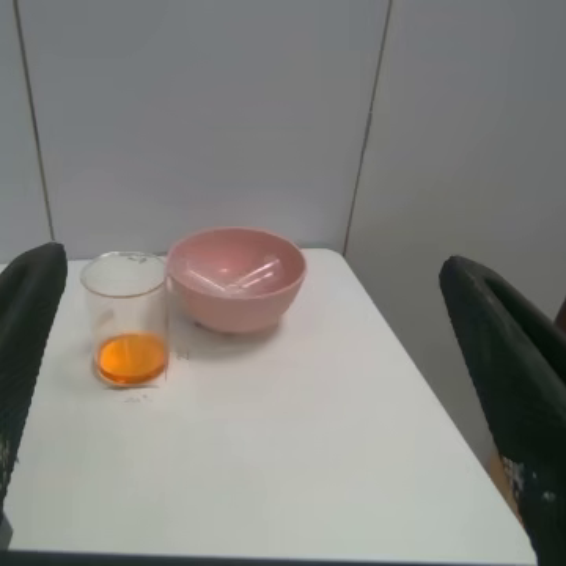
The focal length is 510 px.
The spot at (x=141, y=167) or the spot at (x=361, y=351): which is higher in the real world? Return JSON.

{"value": "spot at (x=141, y=167)"}

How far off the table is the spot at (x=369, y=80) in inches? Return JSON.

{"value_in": 8.6}

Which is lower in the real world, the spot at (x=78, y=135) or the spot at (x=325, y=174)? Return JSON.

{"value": "spot at (x=325, y=174)"}

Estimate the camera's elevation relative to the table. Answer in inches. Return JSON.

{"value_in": 13.7}

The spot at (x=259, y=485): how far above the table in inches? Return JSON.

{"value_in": 0.0}

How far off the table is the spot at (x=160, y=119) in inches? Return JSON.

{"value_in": 7.1}

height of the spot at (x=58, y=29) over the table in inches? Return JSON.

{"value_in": 10.8}

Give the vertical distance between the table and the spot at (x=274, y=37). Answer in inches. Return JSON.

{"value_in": 10.5}

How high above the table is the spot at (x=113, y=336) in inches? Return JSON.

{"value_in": 2.3}

